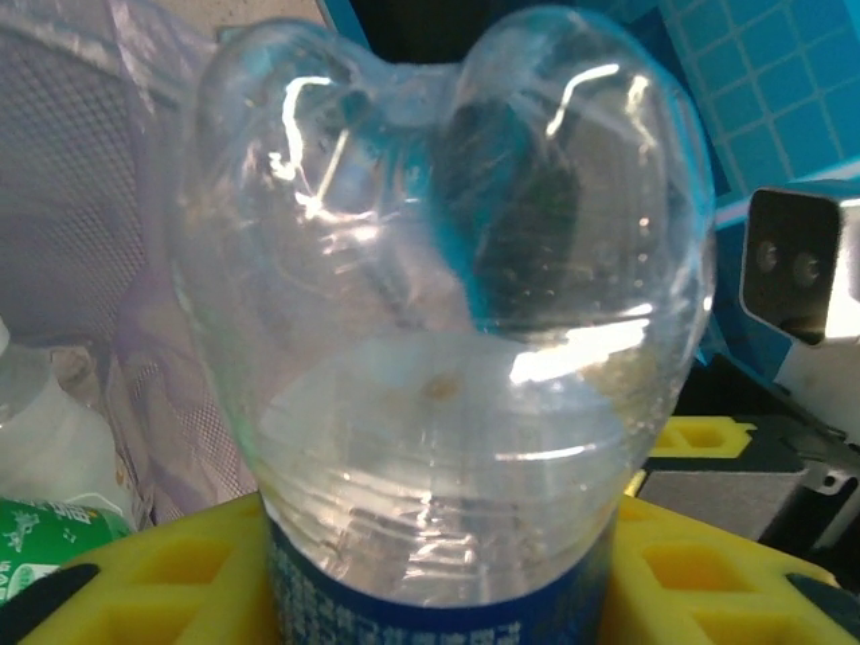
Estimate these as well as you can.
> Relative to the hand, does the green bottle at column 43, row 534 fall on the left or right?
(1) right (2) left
(2)
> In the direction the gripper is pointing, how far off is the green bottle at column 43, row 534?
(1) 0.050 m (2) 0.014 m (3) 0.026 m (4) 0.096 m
(3)
